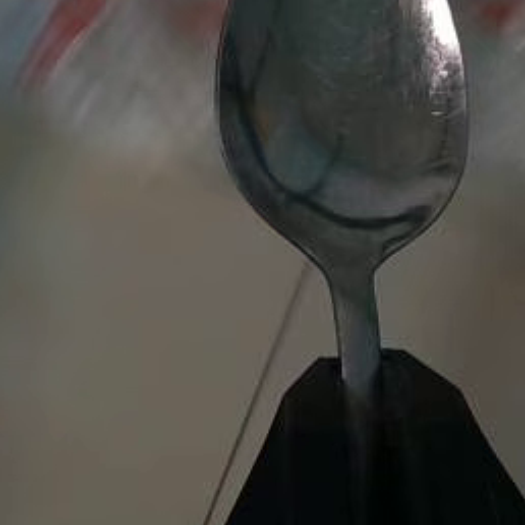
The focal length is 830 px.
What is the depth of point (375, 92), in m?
0.120
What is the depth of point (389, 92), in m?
0.120
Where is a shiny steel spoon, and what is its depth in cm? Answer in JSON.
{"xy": [340, 66], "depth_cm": 11.9}
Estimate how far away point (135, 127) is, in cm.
73.7
